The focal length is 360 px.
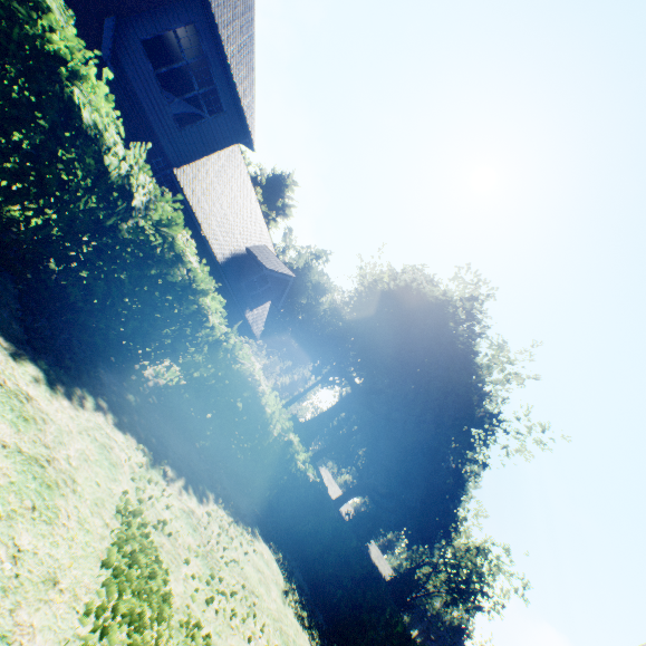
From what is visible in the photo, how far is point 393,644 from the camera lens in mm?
12633

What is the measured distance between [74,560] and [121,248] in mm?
4114

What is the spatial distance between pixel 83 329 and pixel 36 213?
1.99 metres

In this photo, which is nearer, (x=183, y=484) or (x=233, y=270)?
(x=183, y=484)

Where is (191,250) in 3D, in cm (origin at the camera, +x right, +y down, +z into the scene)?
(-223, -123, 606)

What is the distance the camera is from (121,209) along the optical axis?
5.34 m

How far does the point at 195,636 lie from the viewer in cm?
440

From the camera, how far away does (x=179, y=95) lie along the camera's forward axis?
21233 millimetres

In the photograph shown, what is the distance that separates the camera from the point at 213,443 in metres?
10.1

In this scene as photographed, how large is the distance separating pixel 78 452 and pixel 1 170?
3484 mm

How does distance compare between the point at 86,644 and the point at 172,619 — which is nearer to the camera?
the point at 86,644

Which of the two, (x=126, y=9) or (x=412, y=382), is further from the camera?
(x=412, y=382)

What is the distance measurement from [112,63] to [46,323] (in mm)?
11035

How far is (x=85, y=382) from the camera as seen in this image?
5.04m

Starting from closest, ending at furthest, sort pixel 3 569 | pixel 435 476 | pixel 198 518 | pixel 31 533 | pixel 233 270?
pixel 3 569 → pixel 31 533 → pixel 198 518 → pixel 233 270 → pixel 435 476

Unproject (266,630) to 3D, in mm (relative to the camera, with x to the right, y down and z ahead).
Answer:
(-1034, 5633, 6480)

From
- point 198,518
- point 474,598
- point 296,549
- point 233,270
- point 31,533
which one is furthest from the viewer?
point 474,598

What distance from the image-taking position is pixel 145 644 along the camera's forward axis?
3306mm

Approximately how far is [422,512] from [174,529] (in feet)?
174

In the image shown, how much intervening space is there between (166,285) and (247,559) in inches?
242

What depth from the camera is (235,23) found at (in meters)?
13.7

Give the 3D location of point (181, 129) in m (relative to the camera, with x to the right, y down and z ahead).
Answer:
(-5.39, -7.36, 13.68)

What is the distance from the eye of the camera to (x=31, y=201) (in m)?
4.79
